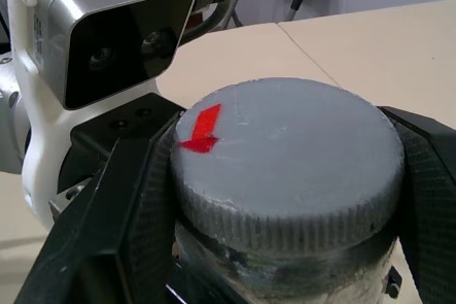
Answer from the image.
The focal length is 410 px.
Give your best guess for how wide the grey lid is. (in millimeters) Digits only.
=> 43
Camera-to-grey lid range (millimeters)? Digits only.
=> 75
